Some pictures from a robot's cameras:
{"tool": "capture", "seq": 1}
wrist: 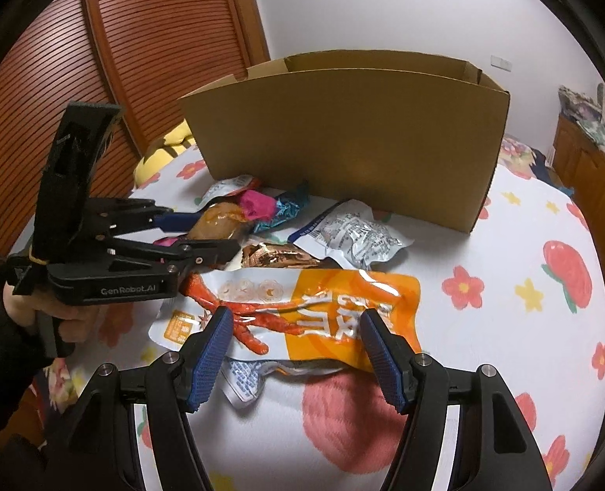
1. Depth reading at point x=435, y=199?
16.5 cm
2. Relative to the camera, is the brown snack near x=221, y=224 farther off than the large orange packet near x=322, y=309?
yes
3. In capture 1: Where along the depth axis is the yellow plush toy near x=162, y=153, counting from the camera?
55.6 cm
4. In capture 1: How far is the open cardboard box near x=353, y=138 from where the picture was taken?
16.3 cm
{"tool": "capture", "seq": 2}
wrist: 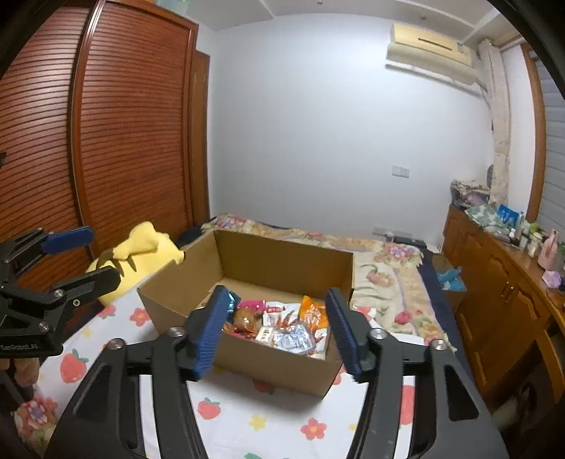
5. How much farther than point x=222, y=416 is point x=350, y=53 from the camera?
116.1 cm
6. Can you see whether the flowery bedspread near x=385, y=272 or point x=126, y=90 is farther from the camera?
the flowery bedspread near x=385, y=272
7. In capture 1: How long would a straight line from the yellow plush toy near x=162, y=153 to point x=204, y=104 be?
48.1 cm
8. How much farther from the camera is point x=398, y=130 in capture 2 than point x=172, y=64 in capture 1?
91.4 cm
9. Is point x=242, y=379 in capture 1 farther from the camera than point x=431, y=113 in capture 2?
no
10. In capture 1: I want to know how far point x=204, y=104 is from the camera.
19.6 cm
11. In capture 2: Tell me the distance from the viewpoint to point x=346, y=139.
174.9 cm
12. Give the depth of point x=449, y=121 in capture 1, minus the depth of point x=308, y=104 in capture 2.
-160.2 cm
